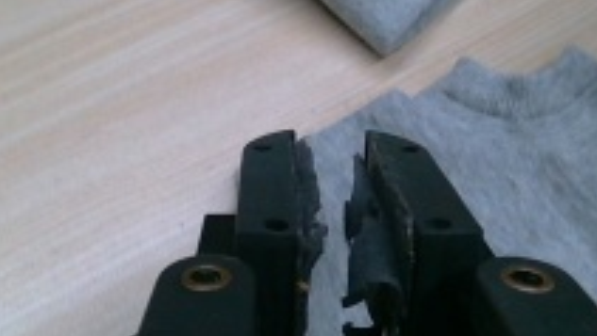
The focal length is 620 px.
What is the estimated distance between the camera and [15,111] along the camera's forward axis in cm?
17.5

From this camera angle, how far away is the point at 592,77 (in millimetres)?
201

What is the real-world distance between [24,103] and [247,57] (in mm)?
70

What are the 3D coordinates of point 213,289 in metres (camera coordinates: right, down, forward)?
(-0.009, 0.013, 0.066)

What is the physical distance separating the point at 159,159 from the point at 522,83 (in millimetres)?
114

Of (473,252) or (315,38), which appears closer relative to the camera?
(473,252)

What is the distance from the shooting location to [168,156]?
0.570 ft

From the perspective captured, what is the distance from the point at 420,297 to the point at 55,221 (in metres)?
0.116

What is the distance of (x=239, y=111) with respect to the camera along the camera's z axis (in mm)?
186

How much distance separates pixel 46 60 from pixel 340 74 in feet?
0.305

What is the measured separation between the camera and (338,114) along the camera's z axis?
190mm

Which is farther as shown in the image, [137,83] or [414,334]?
[137,83]

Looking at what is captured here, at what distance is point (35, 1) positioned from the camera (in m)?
0.201

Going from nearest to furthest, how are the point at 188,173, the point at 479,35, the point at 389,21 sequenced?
the point at 188,173 → the point at 389,21 → the point at 479,35

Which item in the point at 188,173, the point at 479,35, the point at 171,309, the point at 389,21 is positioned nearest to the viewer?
the point at 171,309

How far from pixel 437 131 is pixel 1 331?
0.128 m

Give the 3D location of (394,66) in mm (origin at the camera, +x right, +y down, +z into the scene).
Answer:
(32, -34, 206)

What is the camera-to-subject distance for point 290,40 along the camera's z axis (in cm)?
20.6

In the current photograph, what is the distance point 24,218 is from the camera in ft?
0.515

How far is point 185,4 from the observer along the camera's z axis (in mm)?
210

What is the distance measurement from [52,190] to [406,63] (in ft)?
0.390

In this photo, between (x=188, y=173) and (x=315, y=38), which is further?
(x=315, y=38)

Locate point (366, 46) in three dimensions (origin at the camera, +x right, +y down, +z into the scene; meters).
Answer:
(0.023, -0.041, 0.209)
